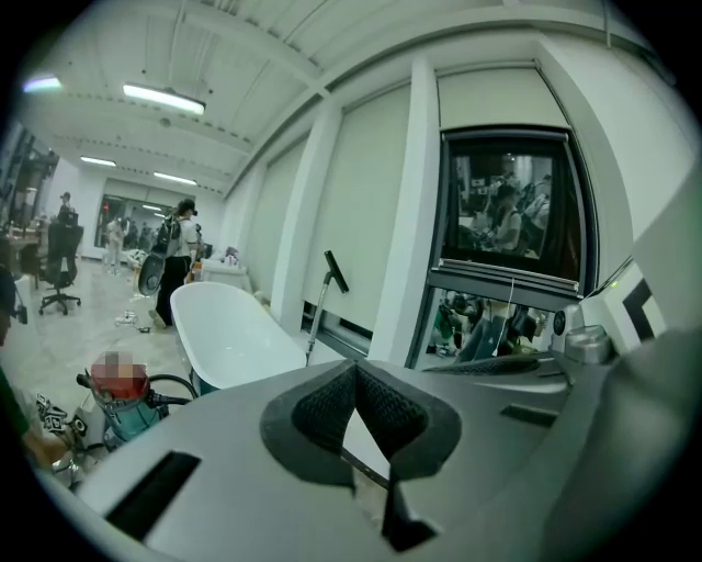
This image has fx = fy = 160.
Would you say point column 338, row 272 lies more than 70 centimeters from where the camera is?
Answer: yes
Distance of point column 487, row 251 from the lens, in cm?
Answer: 67.1 centimeters
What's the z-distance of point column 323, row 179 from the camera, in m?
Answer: 1.250 meters
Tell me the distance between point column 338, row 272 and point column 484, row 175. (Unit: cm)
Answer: 99.2 centimeters
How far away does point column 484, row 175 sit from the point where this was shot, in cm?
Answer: 66.6 centimeters
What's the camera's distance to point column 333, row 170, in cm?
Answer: 121.2 centimeters
